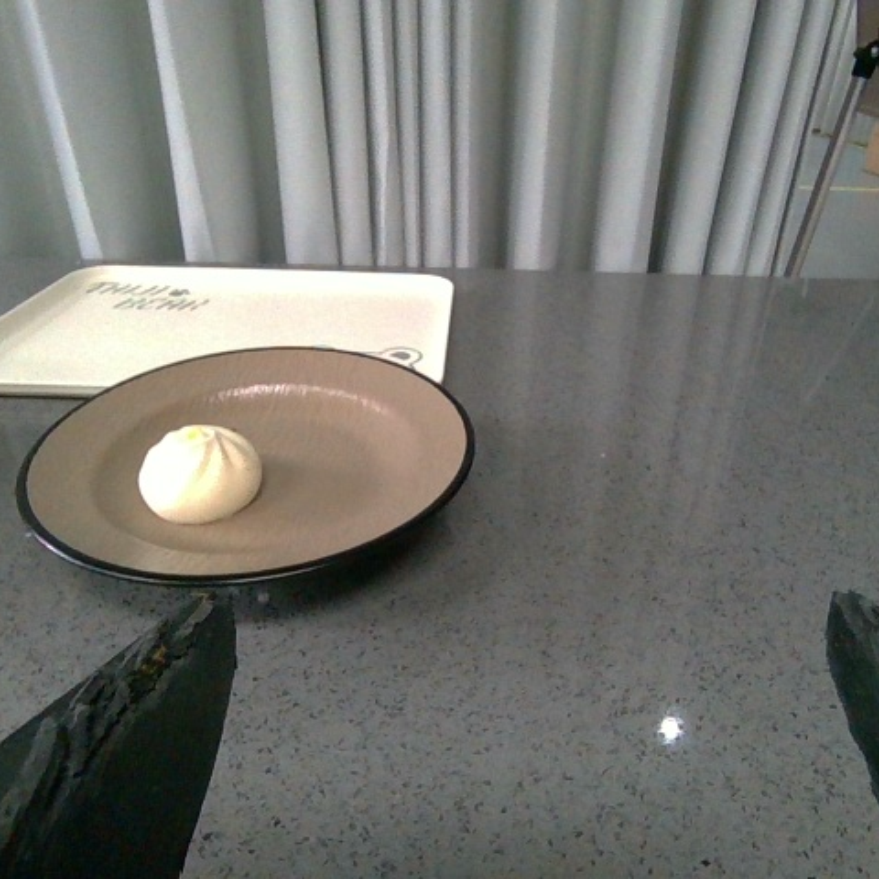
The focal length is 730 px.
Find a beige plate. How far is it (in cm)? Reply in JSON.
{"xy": [365, 444], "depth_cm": 42.3}
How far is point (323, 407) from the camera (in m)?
0.453
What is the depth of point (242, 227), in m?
0.802
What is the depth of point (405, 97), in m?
0.714
